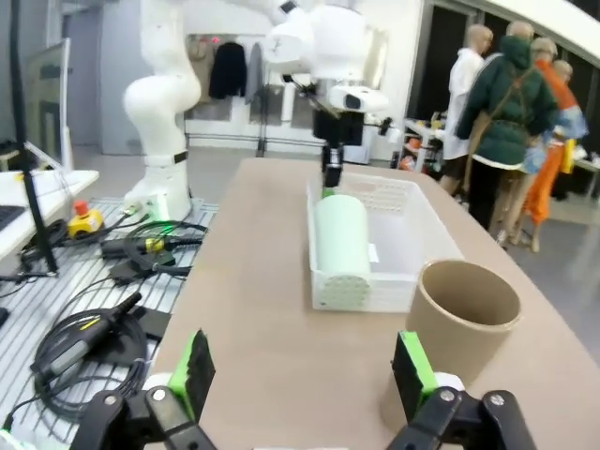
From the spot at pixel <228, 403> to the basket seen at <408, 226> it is forty-seven centimetres.
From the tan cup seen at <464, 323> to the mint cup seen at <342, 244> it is twenty-four centimetres.
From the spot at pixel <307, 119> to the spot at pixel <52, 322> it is three hundred eighty centimetres.
